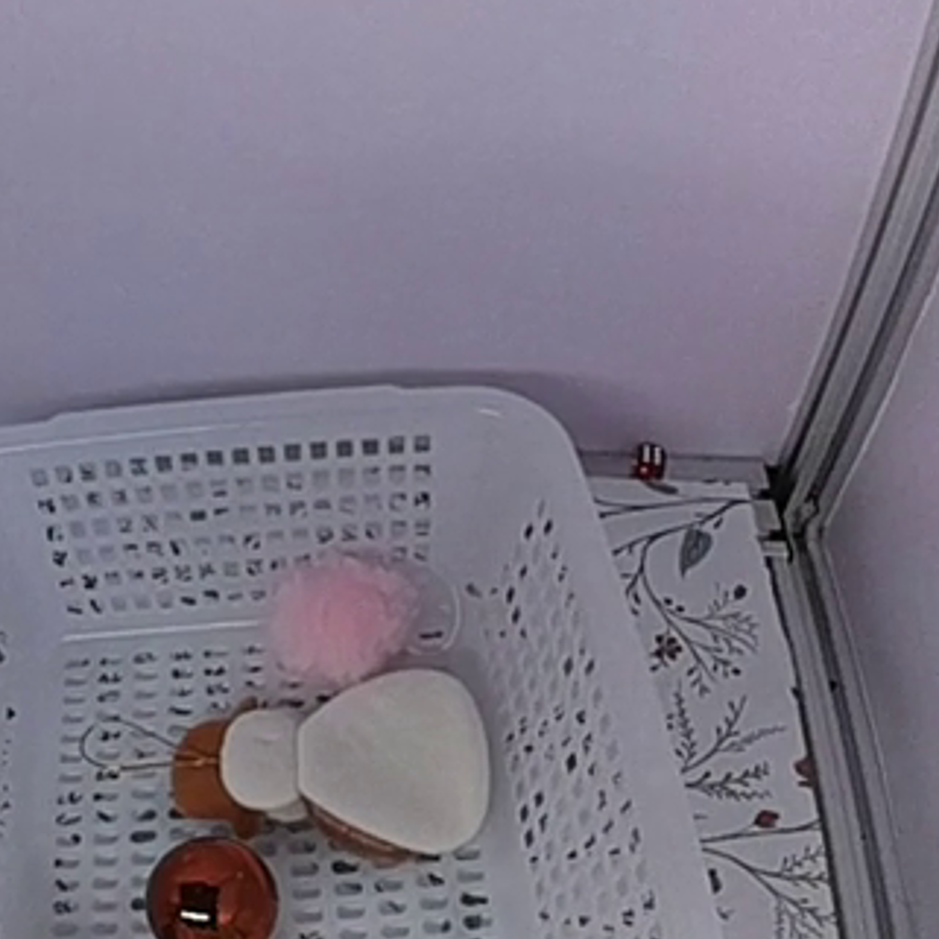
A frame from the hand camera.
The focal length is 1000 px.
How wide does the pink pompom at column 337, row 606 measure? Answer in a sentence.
Side to side, the width of the pink pompom at column 337, row 606 is about 56 mm.
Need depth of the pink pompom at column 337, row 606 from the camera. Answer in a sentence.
The pink pompom at column 337, row 606 sits 395 mm from the camera.
